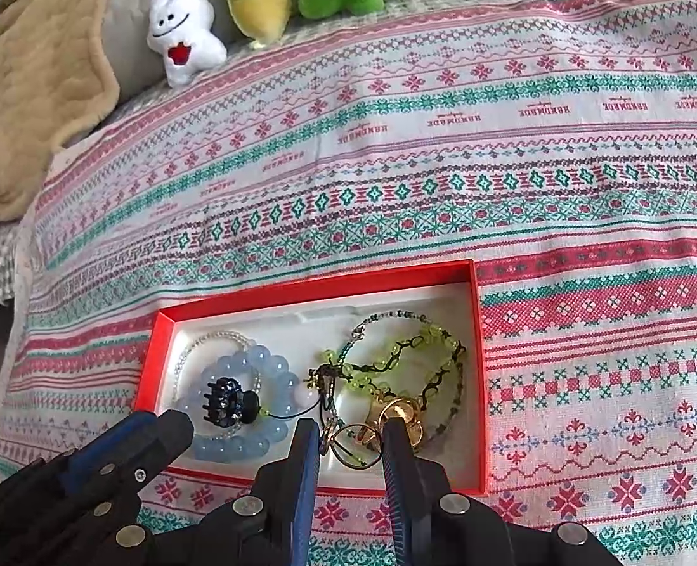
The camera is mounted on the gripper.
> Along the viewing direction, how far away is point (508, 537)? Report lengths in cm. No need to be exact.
Approximately 6 cm.
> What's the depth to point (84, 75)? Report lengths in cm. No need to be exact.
Approximately 57 cm.
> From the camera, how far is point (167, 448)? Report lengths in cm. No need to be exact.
Approximately 14 cm.
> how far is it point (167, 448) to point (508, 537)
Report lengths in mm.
Approximately 132 mm.
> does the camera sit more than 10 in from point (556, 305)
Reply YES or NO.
NO.
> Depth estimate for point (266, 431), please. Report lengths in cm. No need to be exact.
Approximately 17 cm.
